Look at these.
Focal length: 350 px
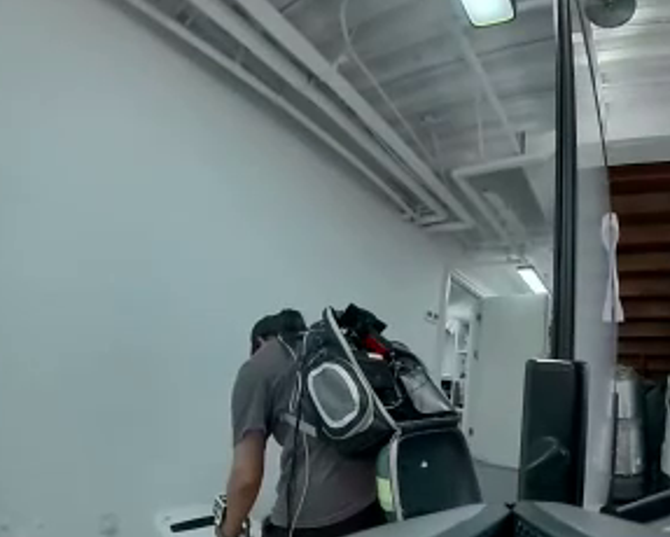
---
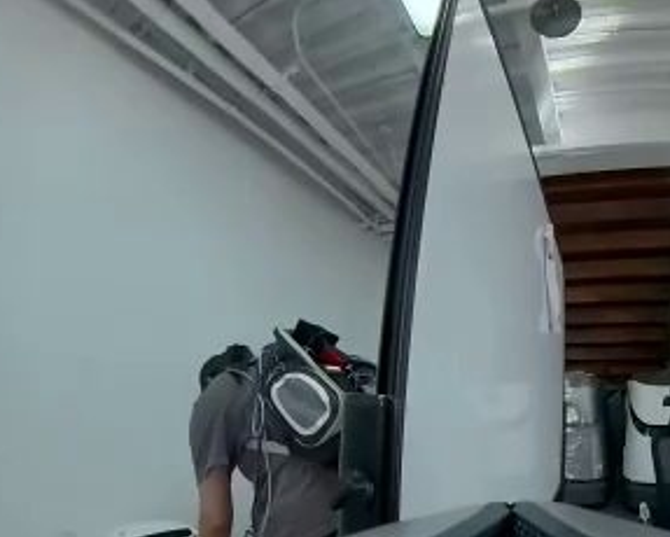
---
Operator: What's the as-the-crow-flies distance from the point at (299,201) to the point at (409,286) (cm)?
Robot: Close to 263 cm.
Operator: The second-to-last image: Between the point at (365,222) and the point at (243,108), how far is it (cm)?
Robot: Best guess: 121 cm.
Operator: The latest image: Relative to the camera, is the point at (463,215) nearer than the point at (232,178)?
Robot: yep
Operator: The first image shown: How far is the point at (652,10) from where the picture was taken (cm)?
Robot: Estimated at 104 cm.
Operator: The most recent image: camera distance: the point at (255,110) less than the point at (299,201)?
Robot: yep
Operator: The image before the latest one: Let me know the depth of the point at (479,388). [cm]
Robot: 337 cm, roughly.
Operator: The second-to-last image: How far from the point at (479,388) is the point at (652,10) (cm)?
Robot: 351 cm or so.
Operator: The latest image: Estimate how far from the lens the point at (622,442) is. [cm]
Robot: Maybe 185 cm.
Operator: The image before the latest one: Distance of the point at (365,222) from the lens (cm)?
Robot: About 290 cm from the camera.
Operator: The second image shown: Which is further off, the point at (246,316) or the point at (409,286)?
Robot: The point at (246,316) is the farther one.
